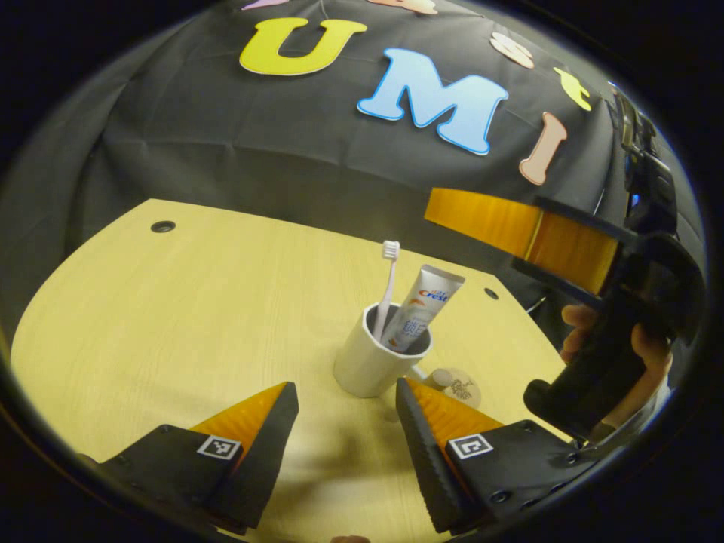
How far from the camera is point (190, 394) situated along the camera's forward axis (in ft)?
0.571

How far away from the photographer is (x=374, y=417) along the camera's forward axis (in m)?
0.237

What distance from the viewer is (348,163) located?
1.873 feet

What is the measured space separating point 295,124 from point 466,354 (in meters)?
0.708

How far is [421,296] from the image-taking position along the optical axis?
214 millimetres

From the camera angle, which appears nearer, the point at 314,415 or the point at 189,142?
the point at 314,415

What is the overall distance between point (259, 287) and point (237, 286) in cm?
3.7

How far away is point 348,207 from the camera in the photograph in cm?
64.2

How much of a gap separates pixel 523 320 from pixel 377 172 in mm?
659

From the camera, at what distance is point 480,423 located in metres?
0.082

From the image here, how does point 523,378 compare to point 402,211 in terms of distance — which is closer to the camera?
point 523,378

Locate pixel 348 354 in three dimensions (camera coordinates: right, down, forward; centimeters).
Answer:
(-1.3, 10.2, 24.6)

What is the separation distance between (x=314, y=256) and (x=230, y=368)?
33.0 cm

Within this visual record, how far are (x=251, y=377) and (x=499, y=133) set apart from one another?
0.880 metres

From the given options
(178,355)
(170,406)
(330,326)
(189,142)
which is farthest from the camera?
(189,142)

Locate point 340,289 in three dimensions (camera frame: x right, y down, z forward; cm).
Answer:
(-3.9, 3.7, 43.9)

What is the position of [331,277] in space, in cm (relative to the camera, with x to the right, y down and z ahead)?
(-5.9, 1.2, 46.1)

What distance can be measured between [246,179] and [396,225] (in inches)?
17.68

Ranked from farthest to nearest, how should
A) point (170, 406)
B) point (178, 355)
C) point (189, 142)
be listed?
1. point (189, 142)
2. point (178, 355)
3. point (170, 406)

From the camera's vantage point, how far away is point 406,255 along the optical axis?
0.695 metres

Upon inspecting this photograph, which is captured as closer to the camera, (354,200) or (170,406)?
(170,406)

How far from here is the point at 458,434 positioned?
7.7 centimetres

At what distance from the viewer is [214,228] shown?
0.461 m
